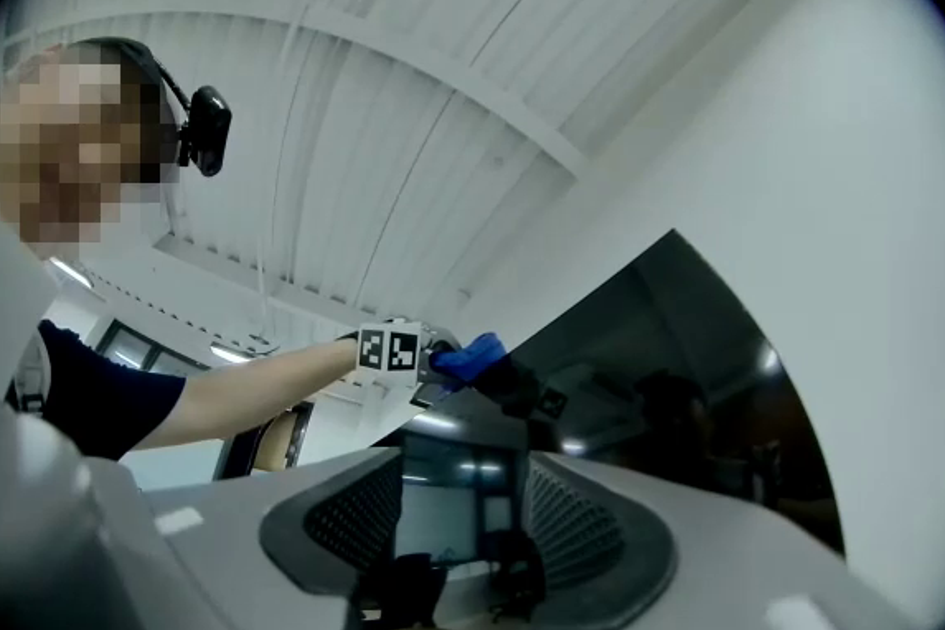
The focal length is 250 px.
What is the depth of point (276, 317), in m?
2.133
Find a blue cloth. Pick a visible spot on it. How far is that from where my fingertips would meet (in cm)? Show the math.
Where the fingertips would meet: at (452, 451), depth ~ 10.7 cm
Blue cloth: at (470, 360), depth ~ 43.5 cm
Forward = object depth - fingertip depth = 43.5 - 10.7 = 32.8 cm
Right of the fingertips ~ 1.2 cm
Down from the fingertips ~ -0.6 cm
Distance = sqrt(forward**2 + right**2 + down**2) = sqrt(32.8**2 + 1.2**2 + (-0.6)**2) = 32.8 cm
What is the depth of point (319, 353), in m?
0.339
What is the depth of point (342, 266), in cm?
169.4
